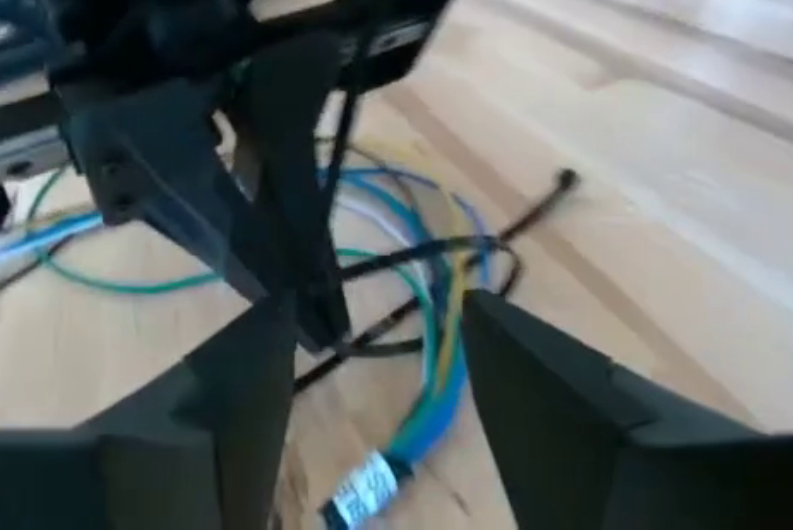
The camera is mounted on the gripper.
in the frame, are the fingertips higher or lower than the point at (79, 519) Higher.
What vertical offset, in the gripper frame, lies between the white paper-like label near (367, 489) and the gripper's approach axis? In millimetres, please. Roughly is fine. 67 mm down.
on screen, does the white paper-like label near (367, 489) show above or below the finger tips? Below.
